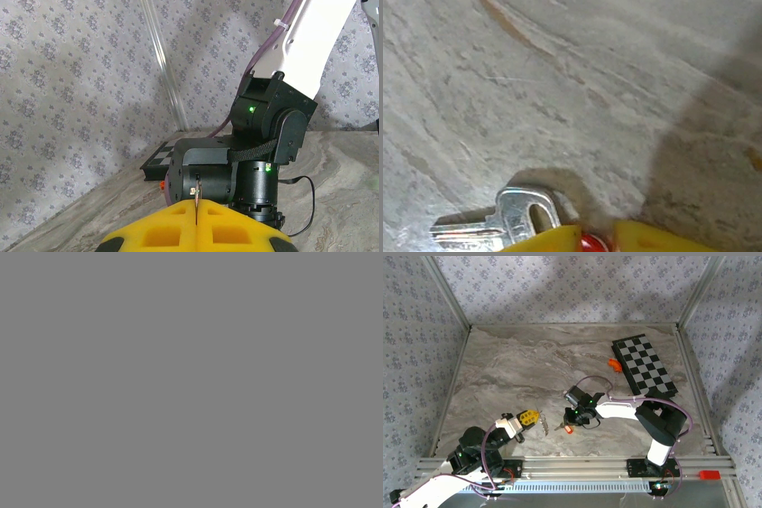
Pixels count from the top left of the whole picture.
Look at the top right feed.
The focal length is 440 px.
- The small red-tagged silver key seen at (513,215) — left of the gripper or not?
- Yes.
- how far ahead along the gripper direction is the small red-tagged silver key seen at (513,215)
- Estimated 0.6in.
